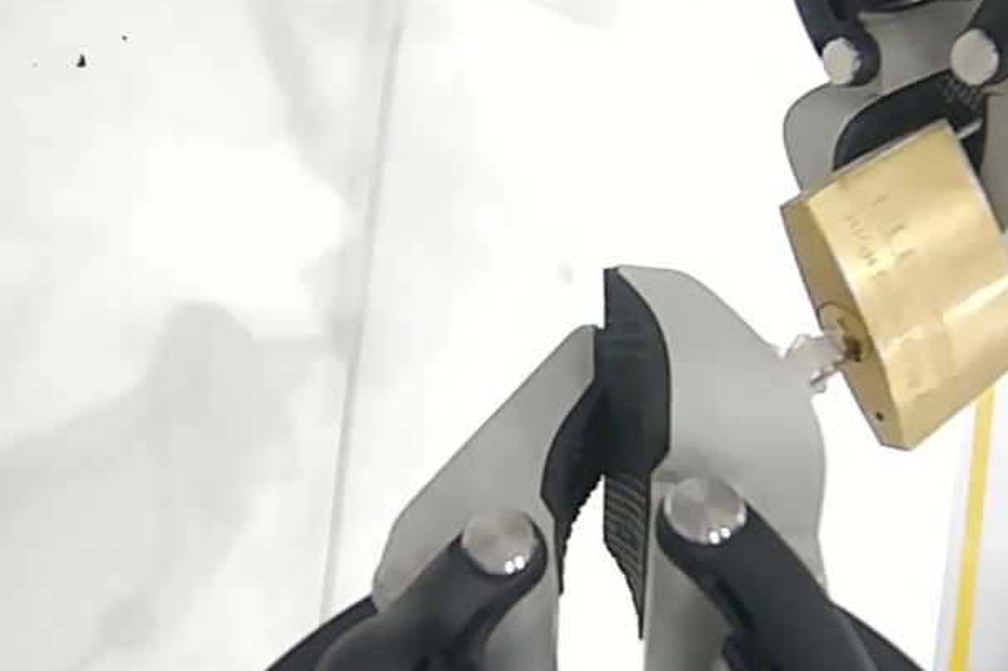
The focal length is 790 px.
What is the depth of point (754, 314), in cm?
36.3
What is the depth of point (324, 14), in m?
0.247
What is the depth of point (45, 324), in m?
0.208
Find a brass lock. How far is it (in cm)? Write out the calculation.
Position in the image: (900, 254)
Edges: (858, 160), (968, 406)
Span in pixels = √((968 − 858)² + (406 − 160)²) = 269 px
Real span ≈ 4.6 cm
Depth = focal length × real span / span in pixels = 790 × 4.6 / 269 = 13.5 cm
